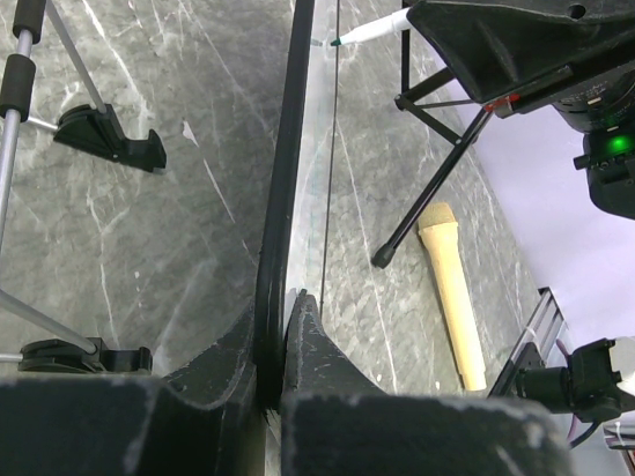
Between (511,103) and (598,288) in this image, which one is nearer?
(511,103)

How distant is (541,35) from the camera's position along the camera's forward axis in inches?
9.31

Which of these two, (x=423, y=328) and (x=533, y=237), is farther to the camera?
(x=533, y=237)

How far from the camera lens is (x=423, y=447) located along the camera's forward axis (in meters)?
0.031

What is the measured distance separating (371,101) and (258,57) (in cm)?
19.8

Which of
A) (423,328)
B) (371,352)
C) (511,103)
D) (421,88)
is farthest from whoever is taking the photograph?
(421,88)

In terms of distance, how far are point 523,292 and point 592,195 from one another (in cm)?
48.2

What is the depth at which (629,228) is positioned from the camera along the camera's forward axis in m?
0.782

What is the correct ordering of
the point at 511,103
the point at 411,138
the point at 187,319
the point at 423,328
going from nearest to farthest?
the point at 511,103 → the point at 187,319 → the point at 423,328 → the point at 411,138

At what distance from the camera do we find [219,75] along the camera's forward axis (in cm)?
42.8

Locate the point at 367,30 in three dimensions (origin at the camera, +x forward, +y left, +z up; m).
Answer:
(0.247, -0.027, 0.112)

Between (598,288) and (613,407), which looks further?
(598,288)

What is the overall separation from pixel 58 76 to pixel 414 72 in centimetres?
58.8

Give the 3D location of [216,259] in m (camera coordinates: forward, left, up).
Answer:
(0.360, 0.081, -0.017)

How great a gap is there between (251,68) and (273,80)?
29 millimetres

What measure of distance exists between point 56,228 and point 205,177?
0.130m

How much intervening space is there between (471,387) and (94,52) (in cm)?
52.2

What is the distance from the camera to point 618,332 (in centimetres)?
84.4

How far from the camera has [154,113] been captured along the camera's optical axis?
14.23 inches

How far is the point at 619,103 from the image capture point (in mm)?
306

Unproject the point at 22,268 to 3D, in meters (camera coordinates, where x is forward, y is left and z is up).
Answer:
(0.259, 0.175, -0.018)

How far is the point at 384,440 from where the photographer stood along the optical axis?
0.031 m

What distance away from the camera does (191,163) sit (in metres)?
0.372
